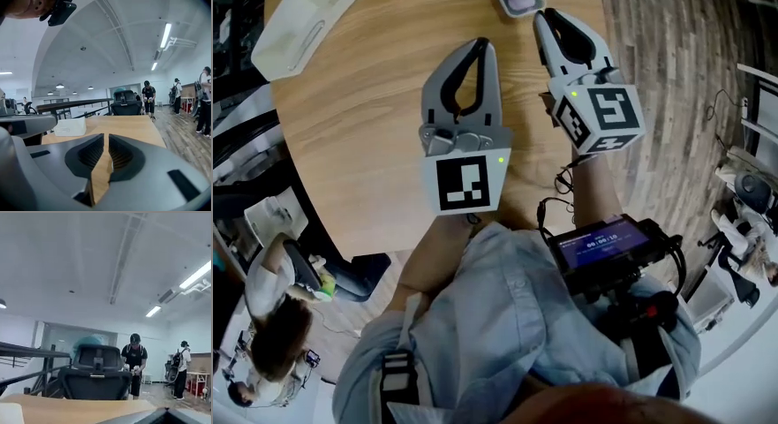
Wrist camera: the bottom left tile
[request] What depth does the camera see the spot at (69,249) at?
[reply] Close to 384.7 centimeters.
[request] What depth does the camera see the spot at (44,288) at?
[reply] Close to 631.2 centimeters.
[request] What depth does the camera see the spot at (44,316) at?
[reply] Close to 613.3 centimeters.
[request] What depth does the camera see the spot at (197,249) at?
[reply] Close to 237.0 centimeters.
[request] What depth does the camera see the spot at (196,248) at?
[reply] Close to 235.4 centimeters.
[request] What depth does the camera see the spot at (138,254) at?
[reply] Close to 326.8 centimeters.
